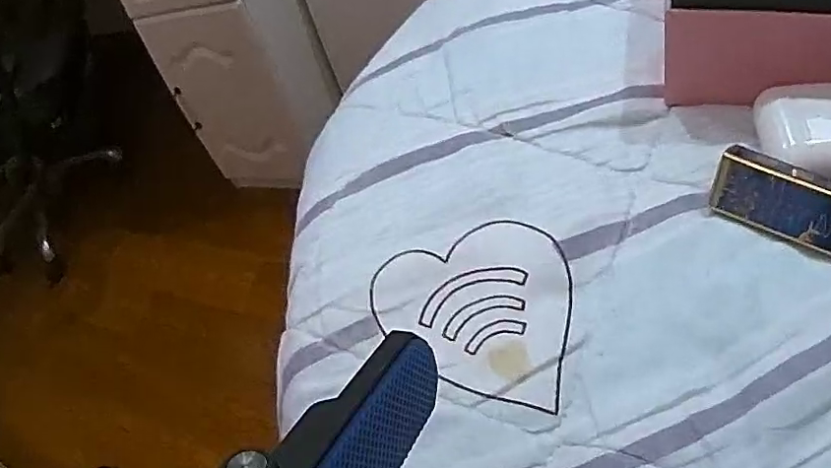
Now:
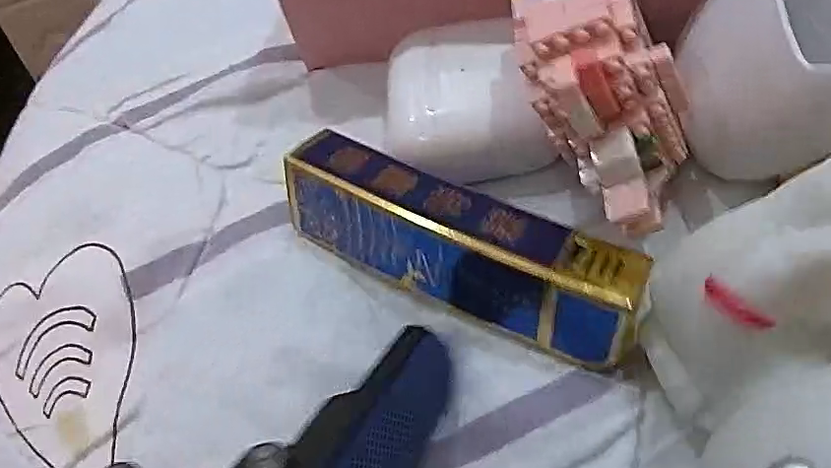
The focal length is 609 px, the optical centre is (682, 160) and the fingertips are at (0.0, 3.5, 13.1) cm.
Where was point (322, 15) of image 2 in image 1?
[696, 68]
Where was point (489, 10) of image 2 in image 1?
[820, 77]
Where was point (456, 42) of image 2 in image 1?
[807, 96]
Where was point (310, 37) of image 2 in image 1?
[682, 83]
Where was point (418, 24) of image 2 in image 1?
[772, 81]
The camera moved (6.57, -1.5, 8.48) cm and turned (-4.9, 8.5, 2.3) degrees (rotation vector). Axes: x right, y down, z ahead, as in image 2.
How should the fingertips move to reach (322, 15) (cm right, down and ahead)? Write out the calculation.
Same point in image 1: (696, 68)
Lens distortion: too large to triangulate
Depth ≈ 13.8 cm
Right of the camera ≈ -9.6 cm
Down from the camera ≈ -3.9 cm
Offset = (right, down, depth) - fingertips = (-9.6, -3.9, 13.8) - (0.0, 3.5, 13.1) = (-9.6, -7.4, 0.7) cm
Is that point where the fingertips would close? no
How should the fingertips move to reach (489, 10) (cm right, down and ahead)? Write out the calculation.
Same point in image 1: (820, 77)
Lens distortion: small
With the camera's turn undone = (820, 77) rotated by (4.9, -8.5, -2.3) degrees = (724, 22)
Parallax in x = 724 - 489 = 235 px
Pixels from centre = 724 - 682 = 42 px
Depth = (focal length * move right - pixels from centre * move ahead) / parallax = (609 * 6.57 - 42 * 8.48) / 235 = (4001.13 - 356.16) / 235 = 3644.97 / 235 = 15.5 cm
Right of the camera ≈ -5.2 cm
Down from the camera ≈ -4.1 cm
Offset = (right, down, depth) - fingertips = (-5.2, -4.1, 15.5) - (0.0, 3.5, 13.1) = (-5.2, -7.6, 2.4) cm
Is that point where the fingertips would close? no
